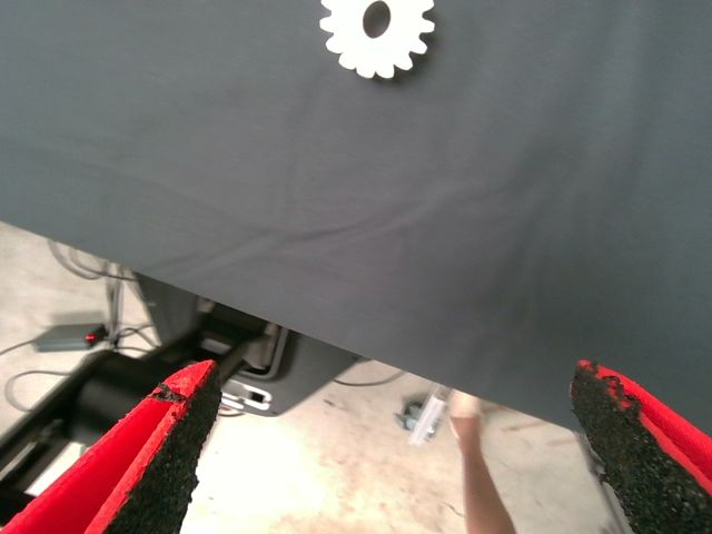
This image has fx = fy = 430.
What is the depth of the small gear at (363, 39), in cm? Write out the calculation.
Actual span ≈ 4.5 cm
Edges: (328, 39), (419, 39)
Apparent span = 419 - 328 = 91 px
Distance = focal length * actual span / apparent span = 430 * 4.5 / 91 = 21.3 cm
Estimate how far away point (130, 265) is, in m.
0.258
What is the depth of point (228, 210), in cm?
24.4
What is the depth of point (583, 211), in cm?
22.7
